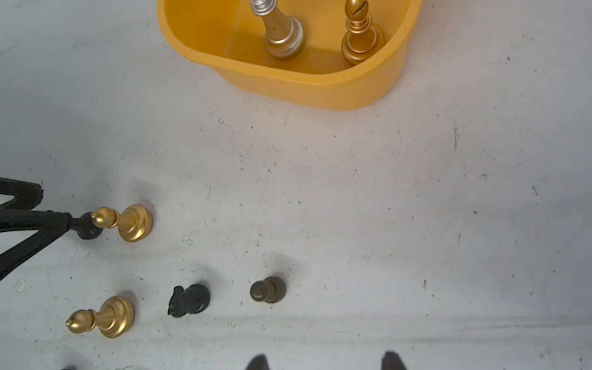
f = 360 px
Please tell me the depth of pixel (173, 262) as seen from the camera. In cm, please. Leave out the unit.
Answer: 26.4
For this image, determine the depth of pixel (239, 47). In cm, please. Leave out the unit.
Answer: 28.2
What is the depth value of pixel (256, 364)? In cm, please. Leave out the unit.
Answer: 9.3
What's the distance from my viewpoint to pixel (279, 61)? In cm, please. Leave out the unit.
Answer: 26.7
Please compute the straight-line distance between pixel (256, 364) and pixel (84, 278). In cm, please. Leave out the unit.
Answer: 24.2
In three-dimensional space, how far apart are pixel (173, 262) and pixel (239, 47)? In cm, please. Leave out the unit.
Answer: 15.7
